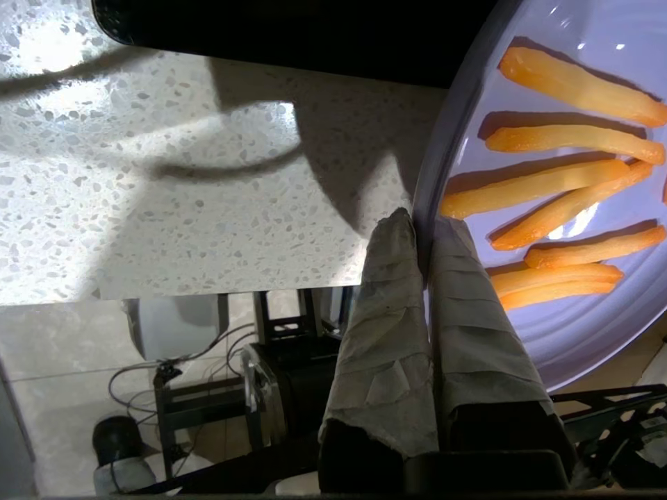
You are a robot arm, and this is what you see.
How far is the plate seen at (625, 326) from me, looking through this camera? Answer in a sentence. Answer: The distance from the camera to the plate seen at (625, 326) is 21.1 cm.
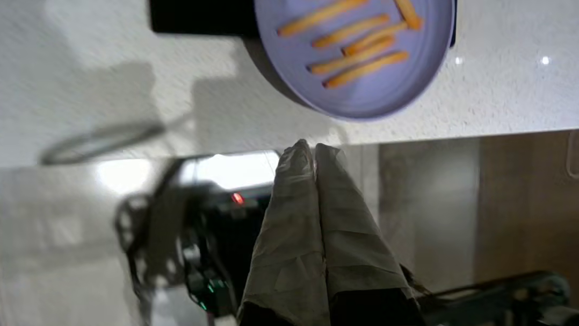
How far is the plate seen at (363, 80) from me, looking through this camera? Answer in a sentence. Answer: The distance from the camera to the plate seen at (363, 80) is 34.7 cm.
